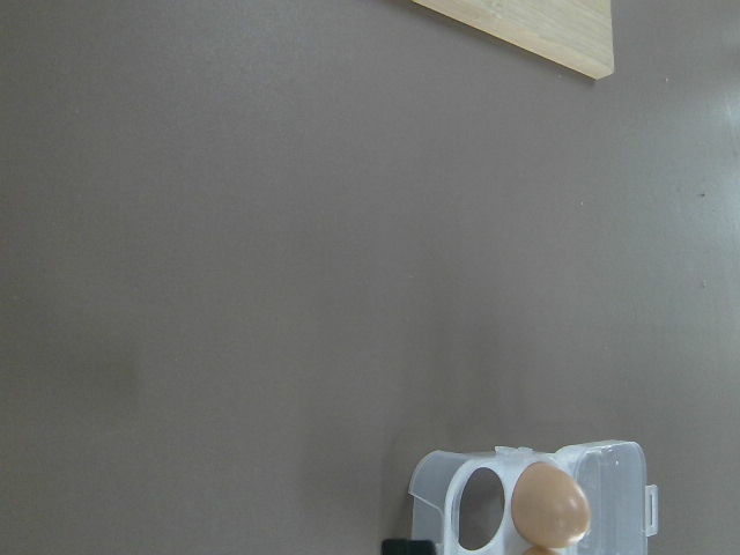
Looking at this photo, what's the depth of pixel (170, 285)?
A) 12 cm B) 23 cm
Answer: B
In terms of distance from the camera, by what margin does pixel (486, 186) exceed pixel (323, 468)?
A) 57 cm B) 9 cm C) 30 cm D) 16 cm
Answer: B
Need depth of pixel (413, 340) from the camera.
A) 111 cm B) 213 cm C) 30 cm D) 58 cm
Answer: C
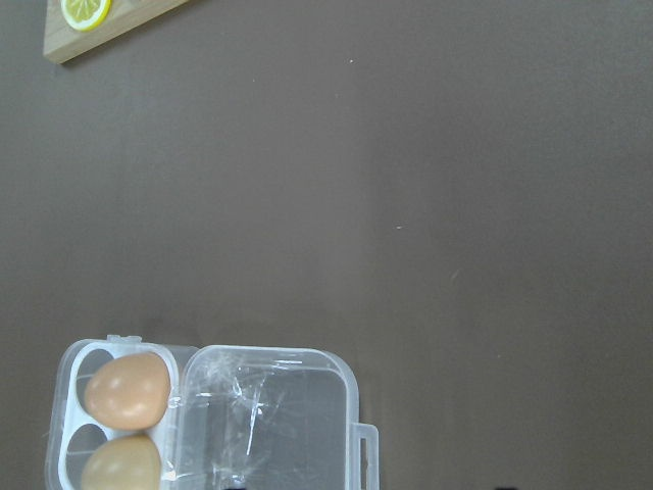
Looking at this photo, what's the depth of pixel (158, 329)?
A) 33 cm B) 64 cm C) 123 cm
Answer: A
In terms of distance from the camera, by what margin does pixel (155, 67) exceed pixel (274, 196)?
A) 8 cm B) 16 cm
Answer: A
Need depth of pixel (190, 163) from the camera.
A) 34 cm B) 72 cm
Answer: A
